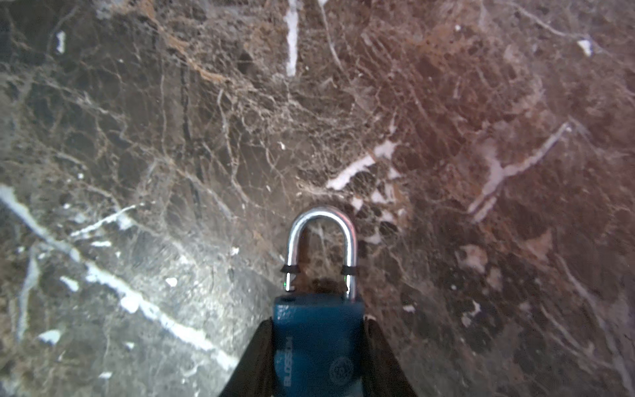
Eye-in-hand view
Estimate the distance that separates pixel (184, 204) and pixel (441, 162). Report lengths in mm.

Around 127 millimetres.

Estimate the distance that separates pixel (166, 158) and pixel (277, 23). Report lengths in mm.

Around 82 millimetres.

Estimate the distance that separates pixel (363, 111) and pixel (117, 190). Report lengths in mm.

Around 122 millimetres.

How much distance separates the camera from pixel (363, 111) (mm)?

Around 111 millimetres.

What's the distance to pixel (540, 138) from the camera position (mm)?

Around 115 millimetres.

